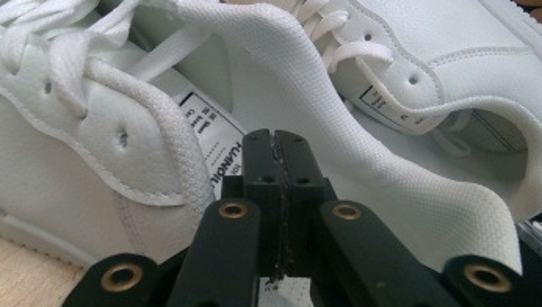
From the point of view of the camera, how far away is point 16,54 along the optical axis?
3.98 inches

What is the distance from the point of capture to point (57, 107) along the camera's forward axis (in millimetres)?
101

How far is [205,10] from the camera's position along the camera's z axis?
11.6 centimetres

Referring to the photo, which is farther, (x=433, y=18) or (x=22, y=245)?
(x=433, y=18)

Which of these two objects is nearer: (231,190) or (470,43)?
(231,190)

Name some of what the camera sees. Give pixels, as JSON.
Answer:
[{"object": "bent heel collar", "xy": [387, 173]}]

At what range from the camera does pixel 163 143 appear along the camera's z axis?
3.81 inches

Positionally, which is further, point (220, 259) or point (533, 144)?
point (533, 144)

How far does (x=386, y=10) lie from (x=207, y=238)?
155mm

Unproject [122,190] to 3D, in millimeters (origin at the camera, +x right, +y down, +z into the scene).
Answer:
(-46, 11, 102)

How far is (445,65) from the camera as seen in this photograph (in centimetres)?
16.7

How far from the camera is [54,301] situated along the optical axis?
131 mm

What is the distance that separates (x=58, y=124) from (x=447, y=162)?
0.764 ft

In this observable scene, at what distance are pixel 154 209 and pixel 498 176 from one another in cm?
23.3

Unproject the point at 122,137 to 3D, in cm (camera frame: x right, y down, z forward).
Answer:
(-4.5, -0.5, 10.1)

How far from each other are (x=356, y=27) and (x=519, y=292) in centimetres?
14.6

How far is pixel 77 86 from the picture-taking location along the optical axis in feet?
0.33

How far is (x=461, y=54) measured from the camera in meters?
0.17
